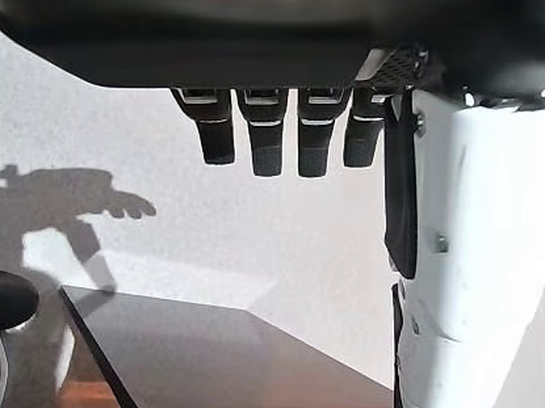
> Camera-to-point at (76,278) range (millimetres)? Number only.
545
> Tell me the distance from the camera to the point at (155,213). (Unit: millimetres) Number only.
612
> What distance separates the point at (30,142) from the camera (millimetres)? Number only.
534
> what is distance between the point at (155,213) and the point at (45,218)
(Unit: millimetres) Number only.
136
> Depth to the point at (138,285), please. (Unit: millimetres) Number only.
587
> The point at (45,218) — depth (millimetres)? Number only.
533
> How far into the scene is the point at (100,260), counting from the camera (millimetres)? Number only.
563
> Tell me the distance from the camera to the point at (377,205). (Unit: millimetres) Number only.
883
